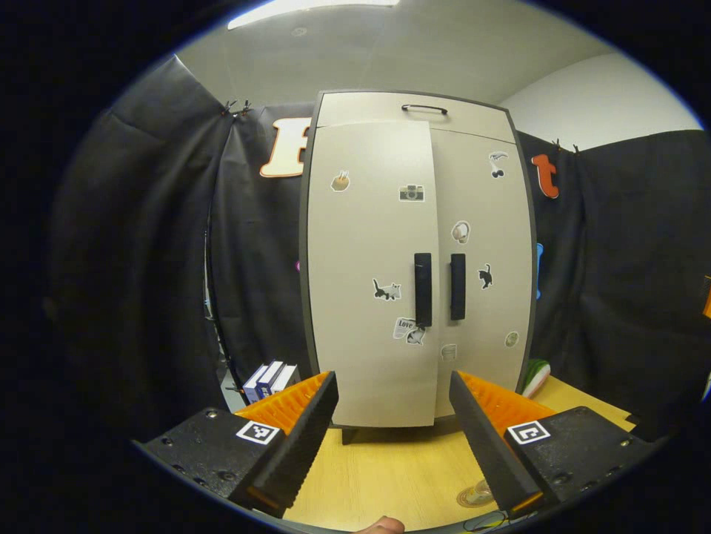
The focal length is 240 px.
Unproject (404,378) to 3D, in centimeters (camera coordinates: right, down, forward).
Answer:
(9.5, 26.7, 43.9)

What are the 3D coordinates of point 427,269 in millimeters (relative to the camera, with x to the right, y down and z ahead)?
(128, 5, 406)

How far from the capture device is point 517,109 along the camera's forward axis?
50.66 inches

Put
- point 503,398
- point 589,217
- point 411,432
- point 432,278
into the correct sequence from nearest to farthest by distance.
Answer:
point 503,398 < point 432,278 < point 411,432 < point 589,217

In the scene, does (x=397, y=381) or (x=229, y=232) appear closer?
(x=397, y=381)

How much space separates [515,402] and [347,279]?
1.213 feet

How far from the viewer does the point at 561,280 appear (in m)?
0.769

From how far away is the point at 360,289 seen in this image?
43.7cm

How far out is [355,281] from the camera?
0.436 meters

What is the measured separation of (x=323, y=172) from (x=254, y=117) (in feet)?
2.286

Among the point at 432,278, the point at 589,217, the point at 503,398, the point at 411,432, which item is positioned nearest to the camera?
the point at 503,398

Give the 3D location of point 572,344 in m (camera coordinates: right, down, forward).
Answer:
(1.106, 0.467, 0.775)

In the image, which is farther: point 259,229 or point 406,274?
point 259,229

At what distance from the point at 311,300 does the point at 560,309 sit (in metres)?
1.087

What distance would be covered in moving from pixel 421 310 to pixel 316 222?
0.885ft

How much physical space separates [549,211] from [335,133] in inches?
37.25

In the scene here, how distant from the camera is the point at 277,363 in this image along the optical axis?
2.066 ft

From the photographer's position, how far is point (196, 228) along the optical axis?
671 millimetres

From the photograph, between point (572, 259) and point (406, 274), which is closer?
point (406, 274)

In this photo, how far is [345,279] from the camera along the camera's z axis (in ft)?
1.436

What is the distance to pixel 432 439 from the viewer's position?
49.4 cm

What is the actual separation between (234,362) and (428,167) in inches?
36.79

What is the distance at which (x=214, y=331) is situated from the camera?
2.395 feet
